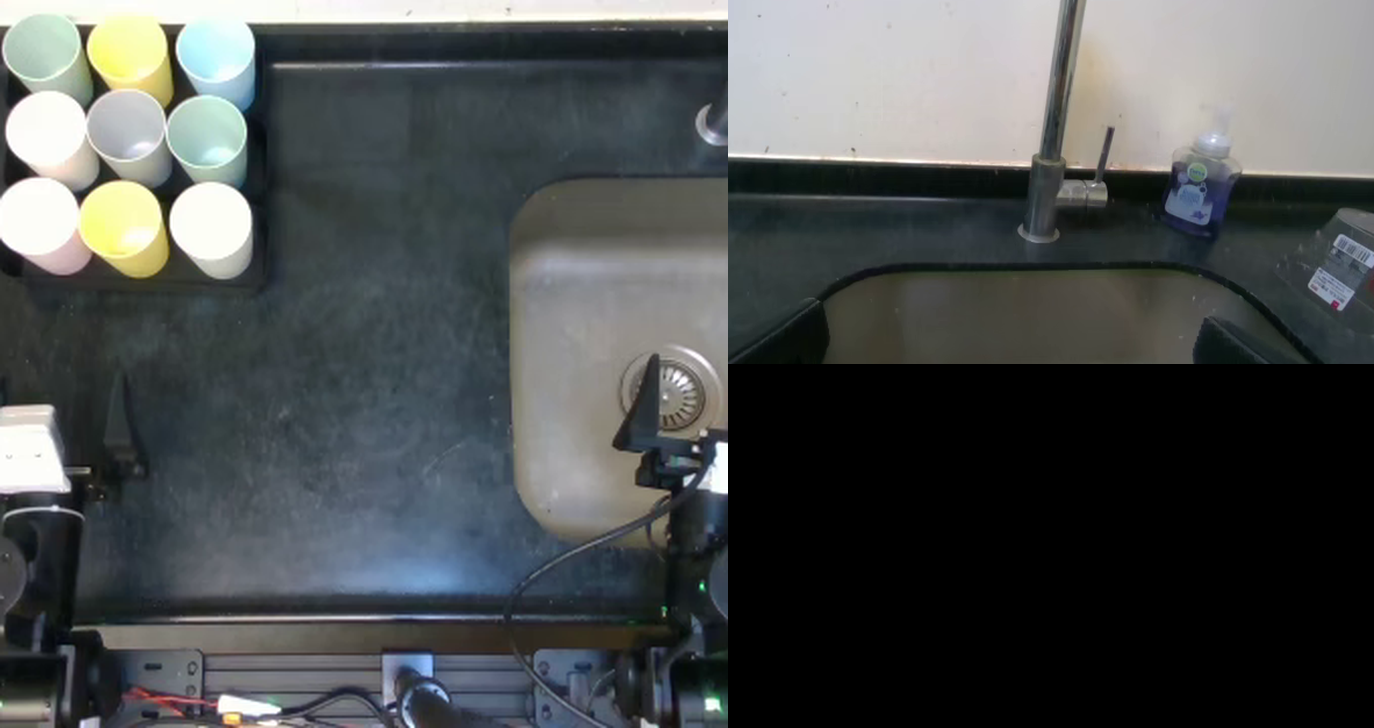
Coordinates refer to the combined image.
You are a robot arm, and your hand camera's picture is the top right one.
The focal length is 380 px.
How much approach distance remains between the fingertips and the sink basin at column 1024, row 321? Reply in plain English. -> About 196 millimeters.
Right or left: which way to slide the gripper toward the tall tap at column 1056, row 122? Reply in plain English. -> Right, no doubt.
From the jaws, how far left or right is the blue soap bottle at column 1199, row 185? Reply in plain English. -> Roughly 222 millimeters right.
Tell me how much farther the gripper must advance to line up with the tall tap at column 1056, row 122. Reply in plain English. -> About 292 millimeters.
How far across, left or right, is the sink basin at column 1024, row 321 from the jaws? Reply in plain English. -> Roughly 10 millimeters right for the sink basin at column 1024, row 321.
How far forward is the blue soap bottle at column 1199, row 185, measured from the fingertips along where the gripper points? Reply in plain English. -> 347 millimeters forward.
